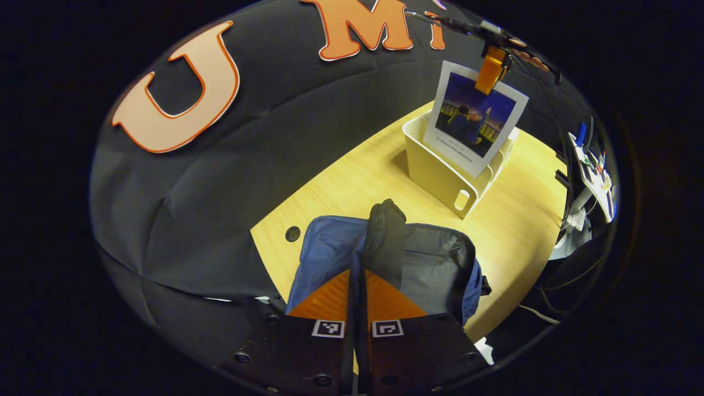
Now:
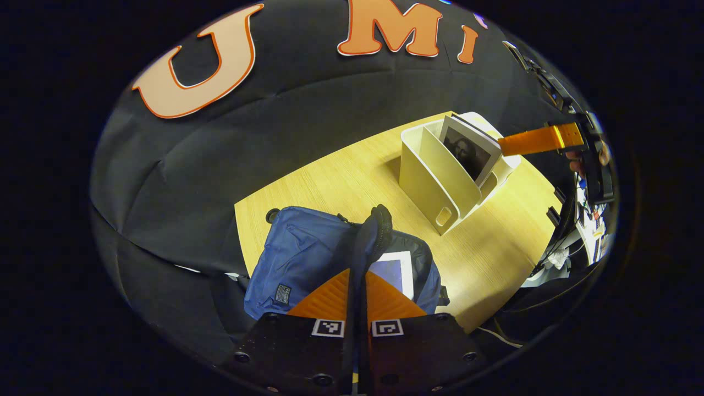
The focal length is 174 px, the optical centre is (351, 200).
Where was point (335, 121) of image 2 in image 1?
[333, 128]
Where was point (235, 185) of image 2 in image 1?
[246, 210]
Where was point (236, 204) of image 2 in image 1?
[252, 229]
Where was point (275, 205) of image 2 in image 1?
[292, 223]
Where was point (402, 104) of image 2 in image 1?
[392, 100]
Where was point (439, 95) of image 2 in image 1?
[424, 85]
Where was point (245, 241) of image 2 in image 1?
[269, 263]
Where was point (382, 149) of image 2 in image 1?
[384, 147]
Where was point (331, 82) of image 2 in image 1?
[320, 90]
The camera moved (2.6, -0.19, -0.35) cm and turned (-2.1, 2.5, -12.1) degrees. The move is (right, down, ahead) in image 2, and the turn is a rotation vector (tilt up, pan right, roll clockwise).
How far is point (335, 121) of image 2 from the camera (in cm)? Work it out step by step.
In image 1: (333, 128)
Lens distortion: too large to triangulate
Estimated depth ≈ 47.8 cm
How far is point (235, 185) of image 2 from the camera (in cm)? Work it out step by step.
In image 1: (246, 210)
Lens distortion: too large to triangulate
Estimated depth ≈ 48.4 cm
